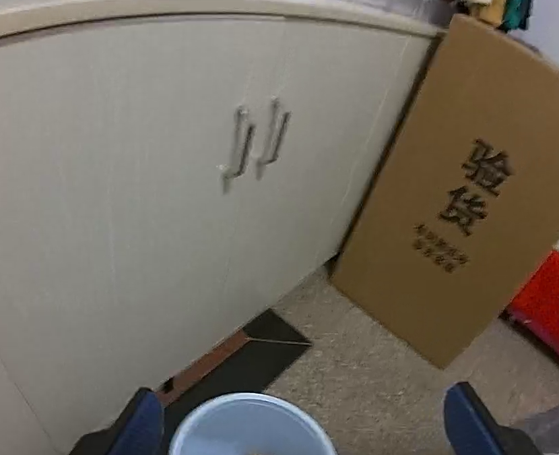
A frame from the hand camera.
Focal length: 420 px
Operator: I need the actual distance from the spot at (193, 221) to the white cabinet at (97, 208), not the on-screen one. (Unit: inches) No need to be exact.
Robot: 7
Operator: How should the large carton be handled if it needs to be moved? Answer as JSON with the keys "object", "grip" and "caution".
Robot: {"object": "cardboard carton", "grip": "hold it with support on both sides", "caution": "keep it steady so it does not tip over, as its weight is unknown"}
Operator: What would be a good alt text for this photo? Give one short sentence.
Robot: A tall brown carton leans beside a pale two-handled cabinet on a speckled floor, with a light-coloured round rim at the bottom.
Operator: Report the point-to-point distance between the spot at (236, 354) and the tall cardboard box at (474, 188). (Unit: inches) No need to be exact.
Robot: 26
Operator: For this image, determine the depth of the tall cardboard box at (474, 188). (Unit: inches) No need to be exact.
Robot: 33
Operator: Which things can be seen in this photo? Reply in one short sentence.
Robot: There is a pale cabinet with two metal handles, a brown carton with dark printed characters, a light blue round container, a long dark flat object on the floor and part of something red.
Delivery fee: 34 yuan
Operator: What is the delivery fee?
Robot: 34 yuan
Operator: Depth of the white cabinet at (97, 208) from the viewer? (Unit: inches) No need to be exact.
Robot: 15
